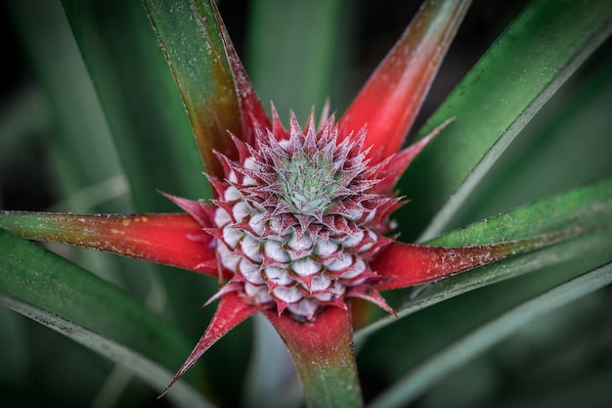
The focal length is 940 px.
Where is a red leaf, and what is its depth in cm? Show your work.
Position in the image: (218, 328)
Edges: (160, 395), (243, 299)
Size in the image = √((243 − 160)² + (395 − 299)²) = 127 px
True size ≈ 4.5 cm
Depth = focal length × true size / size in the image = 940 × 4.5 / 127 = 33.3 cm
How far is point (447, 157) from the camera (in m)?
0.39
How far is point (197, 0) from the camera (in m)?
0.34
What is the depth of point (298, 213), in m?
0.33
